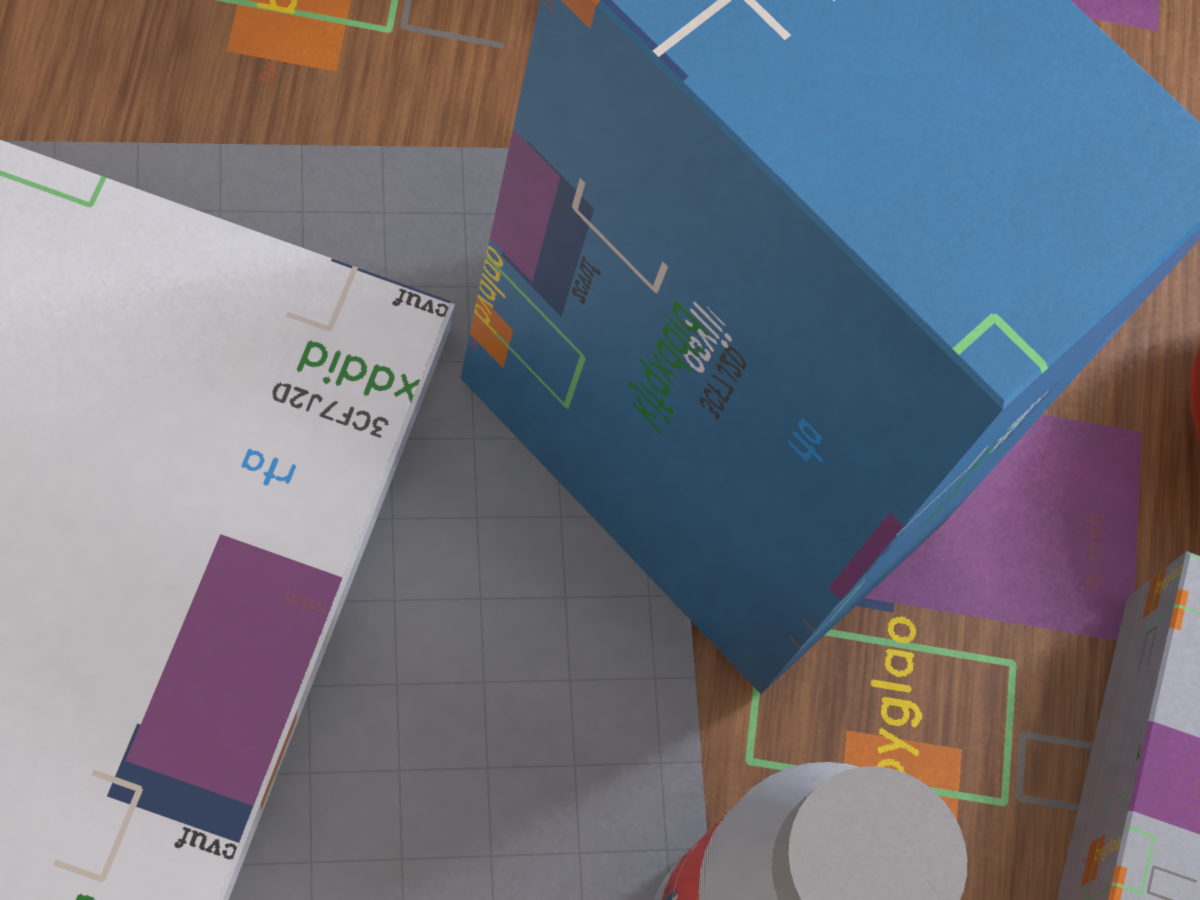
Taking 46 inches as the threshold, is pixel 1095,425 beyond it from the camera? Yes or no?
No
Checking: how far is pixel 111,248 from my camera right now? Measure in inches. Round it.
Roughly 18 inches from the viewpoint.
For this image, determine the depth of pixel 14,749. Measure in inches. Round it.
17 inches from the camera.
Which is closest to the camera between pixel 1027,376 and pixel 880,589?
Pixel 1027,376, it seems.
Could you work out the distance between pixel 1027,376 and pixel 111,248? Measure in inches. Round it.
Best guess: 9 inches.
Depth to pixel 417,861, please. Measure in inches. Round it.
Estimated at 18 inches.
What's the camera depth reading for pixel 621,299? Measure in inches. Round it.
Approximately 15 inches.
